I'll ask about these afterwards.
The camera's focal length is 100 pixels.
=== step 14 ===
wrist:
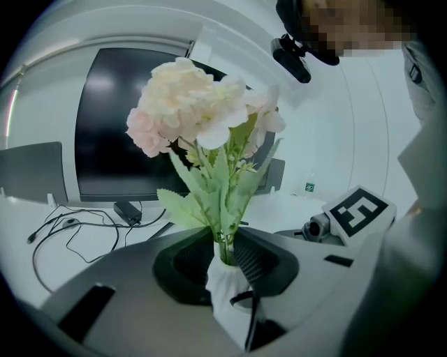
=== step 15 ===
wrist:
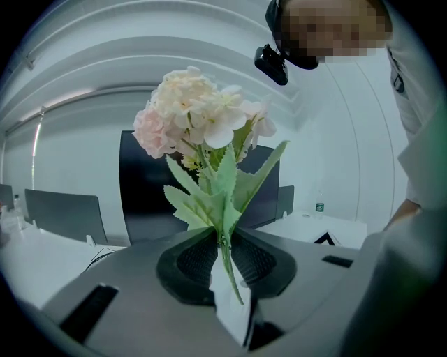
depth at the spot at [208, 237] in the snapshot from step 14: 8 cm.
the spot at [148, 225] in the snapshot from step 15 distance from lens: 23 cm.
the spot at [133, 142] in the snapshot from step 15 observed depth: 19 cm.
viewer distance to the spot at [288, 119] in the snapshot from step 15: 71 cm.
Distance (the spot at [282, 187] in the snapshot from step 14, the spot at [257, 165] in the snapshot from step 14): 65 cm.
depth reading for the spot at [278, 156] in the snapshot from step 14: 77 cm.
